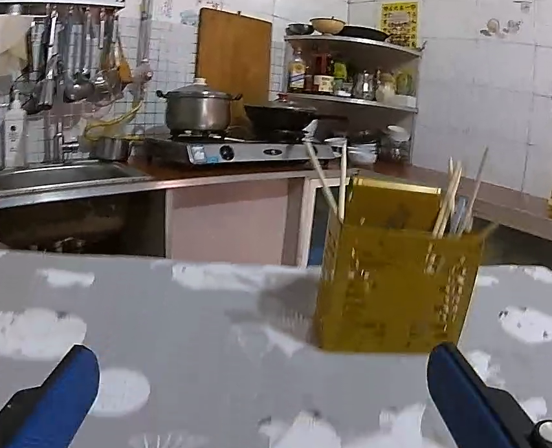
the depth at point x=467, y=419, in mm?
I'd estimate 82 millimeters.

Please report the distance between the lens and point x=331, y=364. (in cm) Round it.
36 centimeters or so.

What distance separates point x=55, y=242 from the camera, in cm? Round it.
Estimated at 102 centimeters.

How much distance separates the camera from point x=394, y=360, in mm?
Maybe 377 millimeters.

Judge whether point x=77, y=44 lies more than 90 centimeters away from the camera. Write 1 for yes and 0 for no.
1

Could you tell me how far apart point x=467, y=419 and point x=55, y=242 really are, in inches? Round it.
The distance is about 46 inches.

